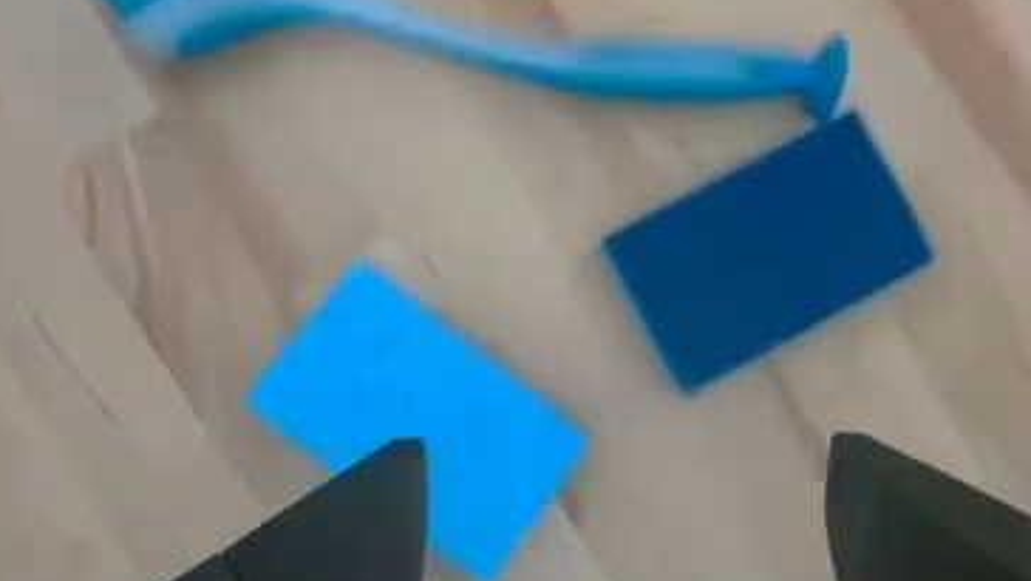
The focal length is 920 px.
- The dark blue rectangular sponge located at <766, 250> less wide than 50 mm?
A: Yes B: No
- B: No
- The dark blue rectangular sponge located at <766, 250>, length end to end?
A: 104 mm B: 198 mm
- A: 104 mm
- Q: distance between the light blue flat rectangular sponge located at <414, 418> and the blue long-handled dish brush located at <641, 72>?
A: 303 mm B: 141 mm
- B: 141 mm
